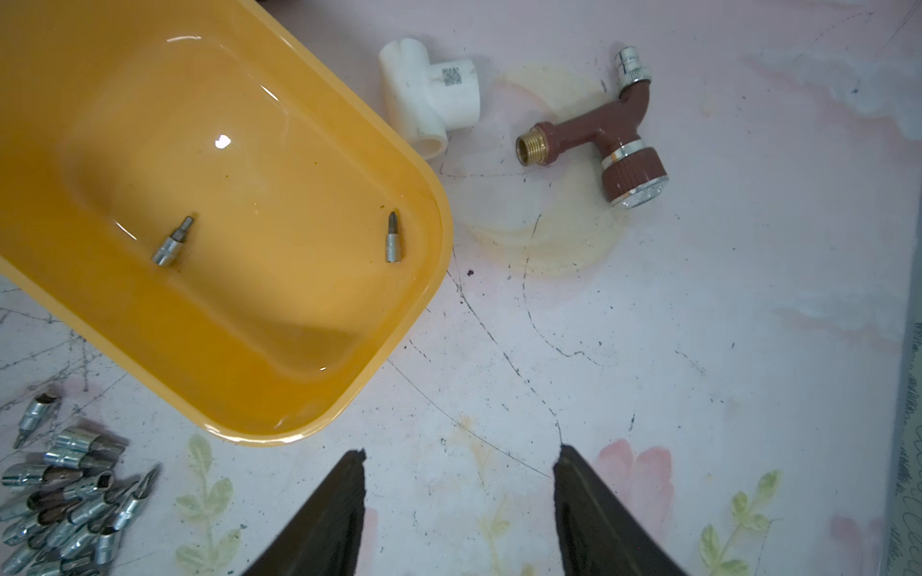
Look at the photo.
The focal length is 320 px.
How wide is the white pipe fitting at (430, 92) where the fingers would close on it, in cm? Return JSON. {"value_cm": 6}
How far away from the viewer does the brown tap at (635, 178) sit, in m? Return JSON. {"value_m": 0.22}
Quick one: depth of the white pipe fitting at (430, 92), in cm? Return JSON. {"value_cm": 20}
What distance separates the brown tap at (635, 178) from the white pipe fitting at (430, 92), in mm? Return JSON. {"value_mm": 144}
